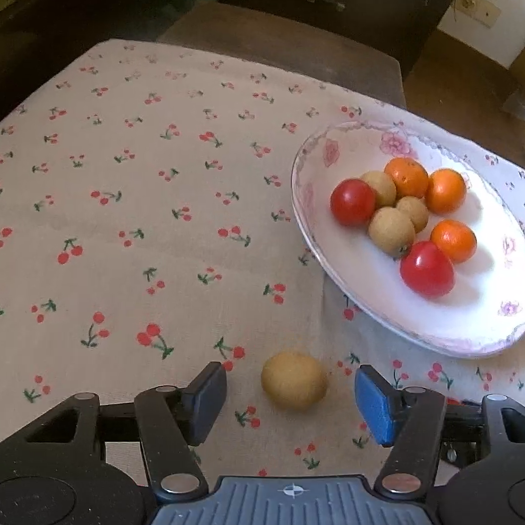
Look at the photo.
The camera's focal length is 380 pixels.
quick one: does the white flowered plate at (485, 328) move right or left to get to the tan longan?
[A] right
[B] left
[B]
Is the tan longan under 5.9cm across?
[A] Yes
[B] No
[A]
